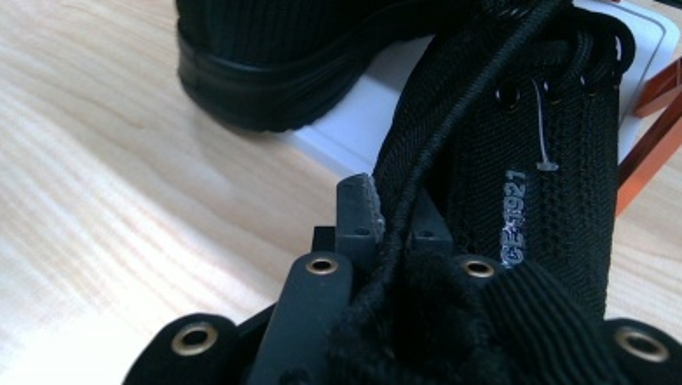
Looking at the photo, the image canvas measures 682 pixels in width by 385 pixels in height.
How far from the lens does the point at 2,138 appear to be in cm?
21.1

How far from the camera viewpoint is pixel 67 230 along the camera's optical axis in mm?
183

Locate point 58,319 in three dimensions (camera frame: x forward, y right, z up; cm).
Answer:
(16.1, -12.0, -5.4)

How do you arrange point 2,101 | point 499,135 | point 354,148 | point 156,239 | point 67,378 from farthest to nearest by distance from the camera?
point 2,101
point 354,148
point 156,239
point 67,378
point 499,135

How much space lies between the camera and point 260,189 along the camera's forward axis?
0.654 feet

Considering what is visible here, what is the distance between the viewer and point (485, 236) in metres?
0.11

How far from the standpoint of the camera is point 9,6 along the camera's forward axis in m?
0.27

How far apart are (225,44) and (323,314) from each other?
0.14 m

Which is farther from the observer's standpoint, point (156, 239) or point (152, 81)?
point (152, 81)

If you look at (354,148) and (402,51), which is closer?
(354,148)

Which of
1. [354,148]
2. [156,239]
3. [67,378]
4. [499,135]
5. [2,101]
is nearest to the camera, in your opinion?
[499,135]

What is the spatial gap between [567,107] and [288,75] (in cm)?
11.8

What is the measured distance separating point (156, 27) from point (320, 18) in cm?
15.6

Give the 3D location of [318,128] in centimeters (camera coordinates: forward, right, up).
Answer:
(21.1, -1.2, 3.6)

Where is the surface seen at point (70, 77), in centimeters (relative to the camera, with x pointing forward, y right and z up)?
(23.9, -16.9, 7.2)

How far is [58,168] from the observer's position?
0.663 ft

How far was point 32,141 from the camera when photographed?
0.692ft

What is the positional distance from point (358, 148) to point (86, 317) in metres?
0.15

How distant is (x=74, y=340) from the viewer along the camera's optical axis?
0.16 metres

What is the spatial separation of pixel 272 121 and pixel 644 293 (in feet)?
0.65

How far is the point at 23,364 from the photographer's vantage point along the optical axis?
0.498 ft

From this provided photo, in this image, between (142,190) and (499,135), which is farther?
(142,190)

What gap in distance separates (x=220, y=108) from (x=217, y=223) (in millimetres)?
57
